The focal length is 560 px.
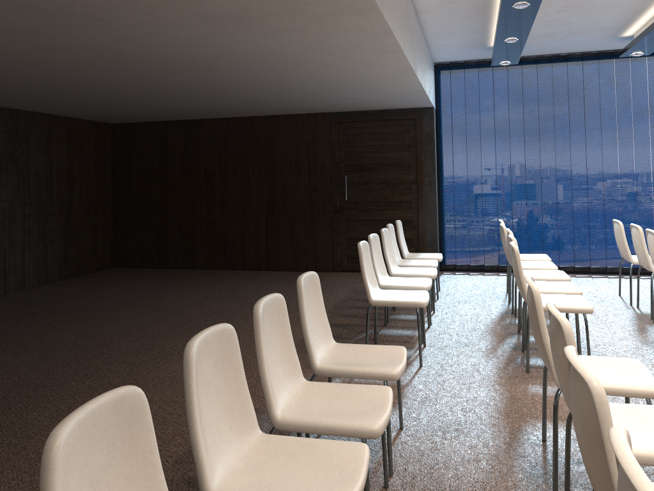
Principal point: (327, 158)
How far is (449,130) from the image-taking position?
844cm

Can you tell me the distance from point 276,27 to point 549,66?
5580 mm

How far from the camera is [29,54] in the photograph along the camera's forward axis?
4.50 meters

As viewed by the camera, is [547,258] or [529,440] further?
[547,258]

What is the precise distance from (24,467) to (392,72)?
425 cm

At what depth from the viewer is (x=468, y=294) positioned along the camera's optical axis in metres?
6.74

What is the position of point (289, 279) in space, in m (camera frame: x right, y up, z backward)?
(-0.54, -1.73, -8.07)

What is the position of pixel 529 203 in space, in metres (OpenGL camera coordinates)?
(2.92, -0.65, -8.10)

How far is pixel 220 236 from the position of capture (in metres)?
9.05

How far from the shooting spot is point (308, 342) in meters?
2.81

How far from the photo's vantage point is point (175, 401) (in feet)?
11.8

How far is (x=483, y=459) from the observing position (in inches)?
109

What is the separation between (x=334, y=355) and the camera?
3020 millimetres

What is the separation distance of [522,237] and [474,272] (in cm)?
87

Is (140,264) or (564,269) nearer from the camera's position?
(564,269)

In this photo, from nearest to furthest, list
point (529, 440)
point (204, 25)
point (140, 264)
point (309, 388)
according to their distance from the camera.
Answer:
point (309, 388)
point (529, 440)
point (204, 25)
point (140, 264)

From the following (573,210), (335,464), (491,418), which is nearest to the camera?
(335,464)

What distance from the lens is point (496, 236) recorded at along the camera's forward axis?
822 cm

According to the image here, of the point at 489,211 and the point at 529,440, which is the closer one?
the point at 529,440

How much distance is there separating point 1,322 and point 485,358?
484 cm

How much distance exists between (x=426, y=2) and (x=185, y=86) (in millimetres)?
2713

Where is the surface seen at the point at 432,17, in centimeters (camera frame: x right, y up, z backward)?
(115, 154, -611)

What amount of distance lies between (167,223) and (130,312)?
3265 mm
